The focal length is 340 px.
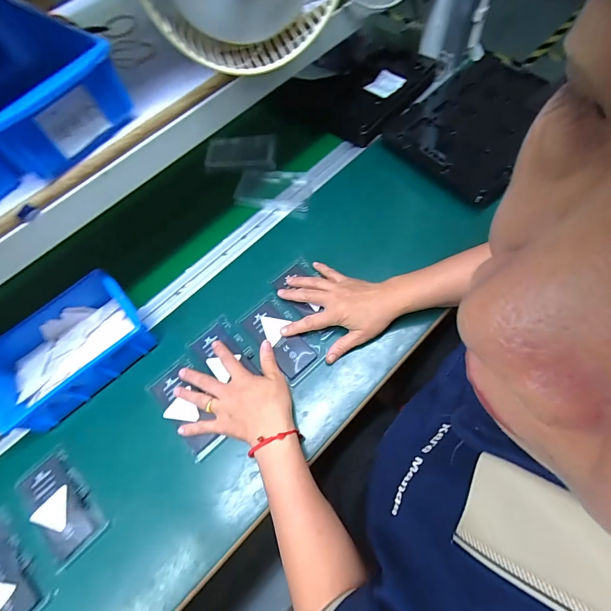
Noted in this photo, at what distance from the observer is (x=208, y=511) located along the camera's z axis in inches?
16.24

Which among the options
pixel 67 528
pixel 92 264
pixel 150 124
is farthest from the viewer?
pixel 92 264

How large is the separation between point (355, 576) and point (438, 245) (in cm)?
45.0

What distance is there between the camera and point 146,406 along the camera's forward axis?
1.498ft

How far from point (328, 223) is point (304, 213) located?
0.044 m

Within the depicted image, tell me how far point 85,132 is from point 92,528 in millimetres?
443

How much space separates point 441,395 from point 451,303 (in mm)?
202

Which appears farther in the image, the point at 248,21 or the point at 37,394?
the point at 37,394

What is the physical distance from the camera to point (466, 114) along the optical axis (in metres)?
0.580

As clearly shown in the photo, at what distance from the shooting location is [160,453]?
0.436 meters

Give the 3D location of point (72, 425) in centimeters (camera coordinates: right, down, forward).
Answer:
(-31.1, 16.0, 45.4)

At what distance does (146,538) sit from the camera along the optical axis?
405 mm

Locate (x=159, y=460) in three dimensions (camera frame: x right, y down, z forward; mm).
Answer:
(-186, 197, 434)

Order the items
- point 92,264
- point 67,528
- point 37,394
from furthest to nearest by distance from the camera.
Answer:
1. point 92,264
2. point 37,394
3. point 67,528

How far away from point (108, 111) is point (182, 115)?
0.250ft

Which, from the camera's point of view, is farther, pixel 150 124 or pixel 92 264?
pixel 92 264

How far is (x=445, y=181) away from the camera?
21.36 inches

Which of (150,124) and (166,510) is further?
(166,510)

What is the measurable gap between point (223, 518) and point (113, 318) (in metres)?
0.313

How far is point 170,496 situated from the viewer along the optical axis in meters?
0.420

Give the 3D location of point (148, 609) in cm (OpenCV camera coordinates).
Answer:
(-17.1, 33.0, 37.1)

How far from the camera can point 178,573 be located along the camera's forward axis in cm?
38.6

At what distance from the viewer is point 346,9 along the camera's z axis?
0.418m
